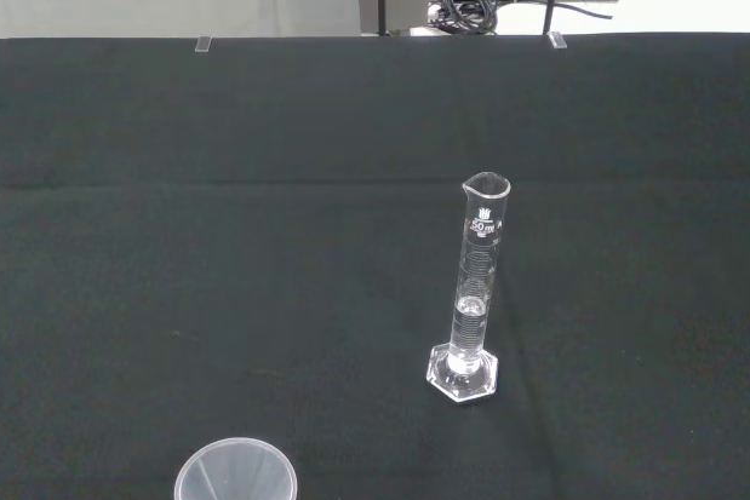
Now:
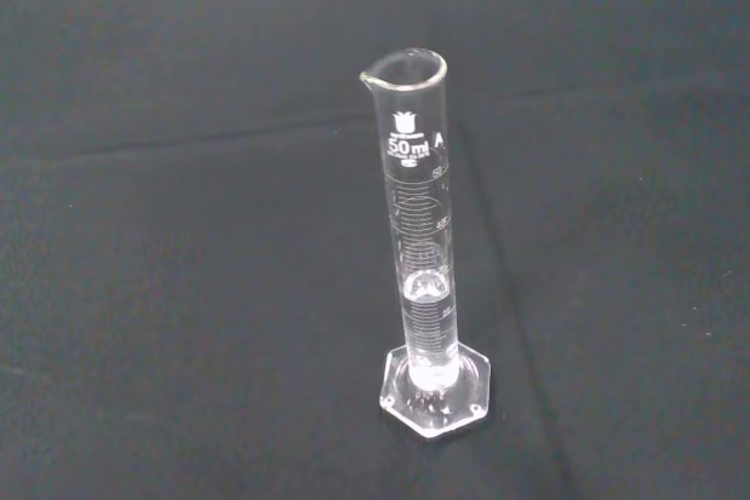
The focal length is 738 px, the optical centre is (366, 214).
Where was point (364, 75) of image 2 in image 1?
[464, 185]
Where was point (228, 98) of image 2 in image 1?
[308, 153]
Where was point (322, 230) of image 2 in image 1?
[383, 261]
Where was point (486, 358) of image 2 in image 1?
[495, 358]
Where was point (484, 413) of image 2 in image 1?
[493, 391]
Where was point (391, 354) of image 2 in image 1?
[434, 348]
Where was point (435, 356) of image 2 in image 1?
[469, 351]
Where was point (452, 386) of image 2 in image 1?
[474, 373]
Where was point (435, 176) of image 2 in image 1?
[494, 243]
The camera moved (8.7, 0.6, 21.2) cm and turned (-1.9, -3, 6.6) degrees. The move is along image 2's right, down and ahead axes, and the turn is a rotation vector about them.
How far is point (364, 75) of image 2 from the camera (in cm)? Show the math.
In image 1: (464, 185)
Lens distortion: small
Corrected for the turn = (464, 185) rotated by (1.9, 3, -6.6) degrees = (498, 147)
Disparity in x = 498 - 364 = 134 px
Pixels from centre = 498 - 366 = 132 px
Depth = (focal length * move right - pixels from centre * move ahead) / disparity = (738 * 8.7 - 132 * 21.2) / 134 = (6420.6 - 2798.4) / 134 = 3622.2 / 134 = 27.0 cm
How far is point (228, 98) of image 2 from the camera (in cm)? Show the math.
In image 1: (308, 153)
Lens distortion: small
Corrected for the turn = (308, 153) rotated by (1.9, 3, -6.6) degrees = (339, 133)
Disparity in x = 339 - 228 = 111 px
Pixels from centre = 339 - 366 = -27 px
Depth = (focal length * move right - pixels from centre * move ahead) / disparity = (738 * 8.7 - (-27) * 21.2) / 111 = (6420.6 - (-572.4)) / 111 = 6993 / 111 = 63.0 cm
